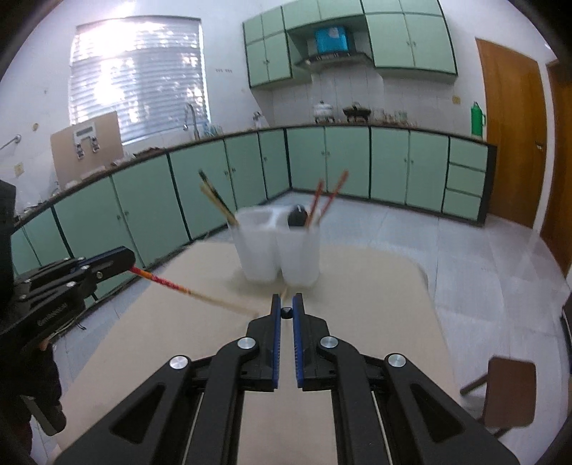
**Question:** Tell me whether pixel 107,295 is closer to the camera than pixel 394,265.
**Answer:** no

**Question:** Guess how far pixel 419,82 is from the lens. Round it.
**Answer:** roughly 5 ft

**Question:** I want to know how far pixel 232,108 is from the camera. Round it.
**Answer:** roughly 7 ft

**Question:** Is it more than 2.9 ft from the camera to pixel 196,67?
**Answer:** yes

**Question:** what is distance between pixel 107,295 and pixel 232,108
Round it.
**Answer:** roughly 7 ft

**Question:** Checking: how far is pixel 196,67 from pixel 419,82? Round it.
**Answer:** roughly 8 ft

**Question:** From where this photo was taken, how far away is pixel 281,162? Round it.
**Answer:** roughly 7 ft

